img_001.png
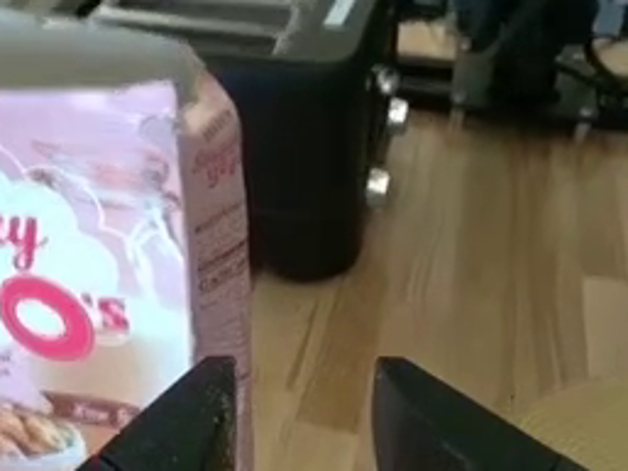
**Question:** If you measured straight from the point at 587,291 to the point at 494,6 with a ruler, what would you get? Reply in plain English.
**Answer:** That's roughly 20.9 centimeters.

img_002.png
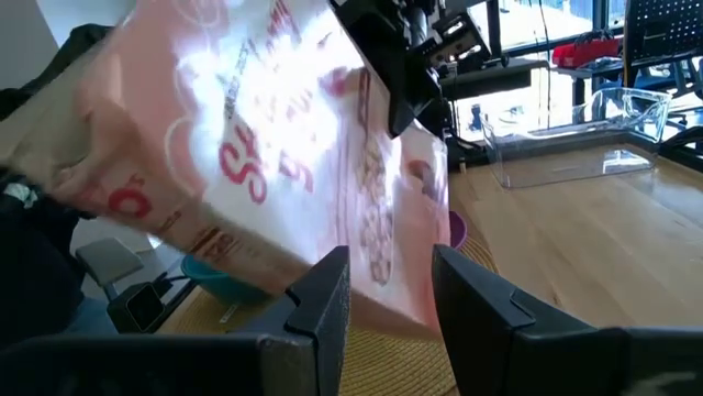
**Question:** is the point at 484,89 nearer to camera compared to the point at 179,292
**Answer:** Nope

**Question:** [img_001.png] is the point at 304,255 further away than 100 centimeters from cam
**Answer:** Nope

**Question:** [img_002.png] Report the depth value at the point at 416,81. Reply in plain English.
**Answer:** Close to 35.0 centimeters.

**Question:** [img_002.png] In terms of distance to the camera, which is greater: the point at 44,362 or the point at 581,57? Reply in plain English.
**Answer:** The more distant is the point at 581,57.

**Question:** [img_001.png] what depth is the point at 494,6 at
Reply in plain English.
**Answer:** Around 51.9 centimeters.

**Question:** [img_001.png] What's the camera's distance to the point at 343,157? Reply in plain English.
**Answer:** About 51.4 centimeters from the camera.

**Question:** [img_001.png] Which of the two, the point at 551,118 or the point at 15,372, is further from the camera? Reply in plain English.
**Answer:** The point at 551,118 lies farther out.

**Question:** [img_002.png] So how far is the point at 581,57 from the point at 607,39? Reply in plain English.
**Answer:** 17.6 centimeters or so.

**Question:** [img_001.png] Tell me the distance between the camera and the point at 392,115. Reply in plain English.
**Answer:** 66.1 centimeters.

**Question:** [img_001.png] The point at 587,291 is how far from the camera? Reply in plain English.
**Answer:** 57.6 centimeters, roughly.

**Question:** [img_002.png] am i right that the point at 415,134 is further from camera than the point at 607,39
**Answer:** Nope

